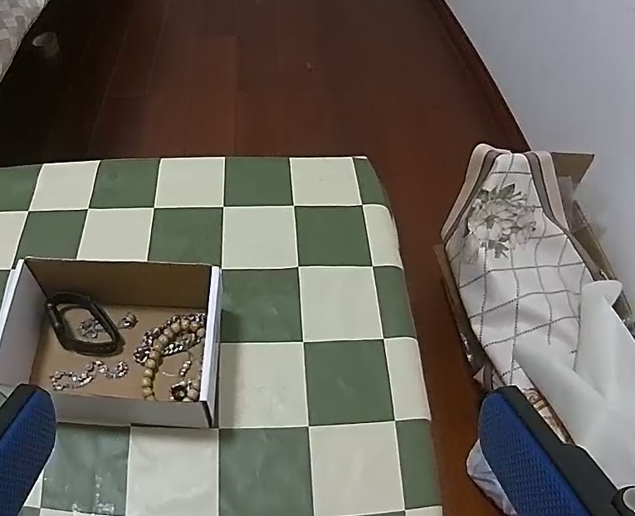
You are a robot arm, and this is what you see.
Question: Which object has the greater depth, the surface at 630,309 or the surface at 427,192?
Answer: Given the surface at 630,309 and the surface at 427,192, the farther one from the lens is the surface at 427,192.

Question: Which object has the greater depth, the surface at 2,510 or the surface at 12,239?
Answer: Given the surface at 2,510 and the surface at 12,239, the farther one from the lens is the surface at 12,239.

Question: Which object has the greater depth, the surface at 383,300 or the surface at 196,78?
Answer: Given the surface at 383,300 and the surface at 196,78, the farther one from the lens is the surface at 196,78.

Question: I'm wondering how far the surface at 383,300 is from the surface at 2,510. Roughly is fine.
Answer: The actual distance between the surface at 2,510 and the surface at 383,300 is close to 17 inches.

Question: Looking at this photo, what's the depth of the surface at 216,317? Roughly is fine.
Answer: The range from the camera to the surface at 216,317 is 16 inches.

